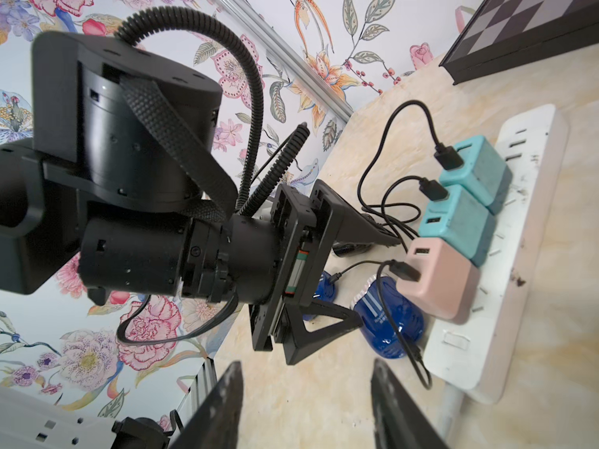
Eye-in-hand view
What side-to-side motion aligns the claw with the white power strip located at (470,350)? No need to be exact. 4 in right.
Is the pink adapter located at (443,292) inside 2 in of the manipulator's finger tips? No.
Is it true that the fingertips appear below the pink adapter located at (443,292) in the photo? Yes.
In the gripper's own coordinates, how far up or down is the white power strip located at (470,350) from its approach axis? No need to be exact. 2 in down.
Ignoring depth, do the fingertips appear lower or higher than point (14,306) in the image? Lower.
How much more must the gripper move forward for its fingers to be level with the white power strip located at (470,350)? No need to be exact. 2 in.
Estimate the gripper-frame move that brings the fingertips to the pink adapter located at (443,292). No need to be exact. 3 in right; 1 in down; 3 in forward.
